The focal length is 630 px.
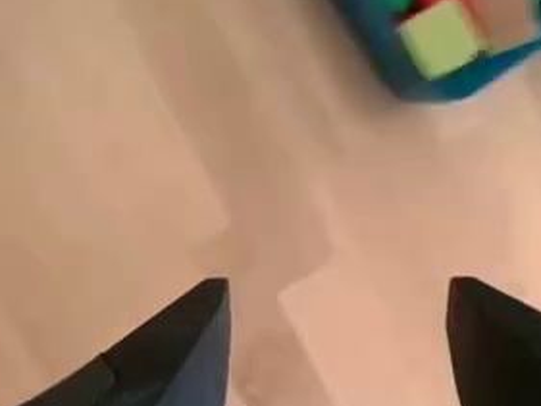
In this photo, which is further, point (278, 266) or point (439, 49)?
point (278, 266)

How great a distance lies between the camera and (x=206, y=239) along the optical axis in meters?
0.37

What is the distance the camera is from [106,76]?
366mm

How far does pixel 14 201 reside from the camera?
1.171ft

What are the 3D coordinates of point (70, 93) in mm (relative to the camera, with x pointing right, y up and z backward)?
(-116, 64, -363)

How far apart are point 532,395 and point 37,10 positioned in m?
0.36

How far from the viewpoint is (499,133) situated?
0.40 m

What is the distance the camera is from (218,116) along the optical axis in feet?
1.23

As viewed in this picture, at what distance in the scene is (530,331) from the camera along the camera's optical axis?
0.266 feet

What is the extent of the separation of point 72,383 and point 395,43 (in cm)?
29.8

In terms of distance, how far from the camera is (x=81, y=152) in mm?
363

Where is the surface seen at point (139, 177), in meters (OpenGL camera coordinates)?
(-0.077, 0.015, -0.368)

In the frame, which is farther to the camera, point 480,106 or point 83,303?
point 480,106

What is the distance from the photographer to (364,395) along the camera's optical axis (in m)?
0.39

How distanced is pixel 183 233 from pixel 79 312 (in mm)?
75

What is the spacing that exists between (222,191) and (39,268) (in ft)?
0.38

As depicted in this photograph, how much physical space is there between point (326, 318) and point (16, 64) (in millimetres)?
237

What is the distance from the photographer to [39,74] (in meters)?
0.36

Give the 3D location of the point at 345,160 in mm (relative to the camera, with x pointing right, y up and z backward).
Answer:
(46, 26, -387)

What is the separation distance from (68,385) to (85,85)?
12.59 inches

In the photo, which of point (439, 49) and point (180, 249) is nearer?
point (439, 49)

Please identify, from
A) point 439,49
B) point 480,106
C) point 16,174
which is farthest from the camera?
point 480,106

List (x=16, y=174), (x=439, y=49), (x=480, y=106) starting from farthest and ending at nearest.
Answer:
(x=480, y=106)
(x=16, y=174)
(x=439, y=49)
